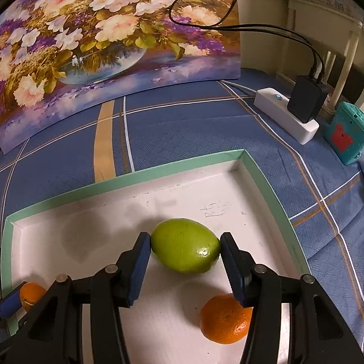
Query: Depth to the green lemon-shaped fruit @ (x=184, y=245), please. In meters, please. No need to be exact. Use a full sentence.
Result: In this image, the depth of the green lemon-shaped fruit @ (x=184, y=245) is roughly 0.10 meters.
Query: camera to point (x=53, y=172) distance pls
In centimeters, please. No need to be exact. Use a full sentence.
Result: The estimated depth of point (x=53, y=172) from the camera is 19 centimeters.
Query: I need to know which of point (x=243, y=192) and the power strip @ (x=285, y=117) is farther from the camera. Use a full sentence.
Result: Of point (x=243, y=192) and the power strip @ (x=285, y=117), the more distant from the viewpoint is the power strip @ (x=285, y=117).
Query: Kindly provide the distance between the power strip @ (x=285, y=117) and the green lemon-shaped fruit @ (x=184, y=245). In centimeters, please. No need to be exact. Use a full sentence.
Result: The segment joining the power strip @ (x=285, y=117) and the green lemon-shaped fruit @ (x=184, y=245) has a length of 24 centimeters.
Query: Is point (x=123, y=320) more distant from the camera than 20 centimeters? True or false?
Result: False.
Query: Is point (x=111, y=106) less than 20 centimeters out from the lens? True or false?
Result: False.
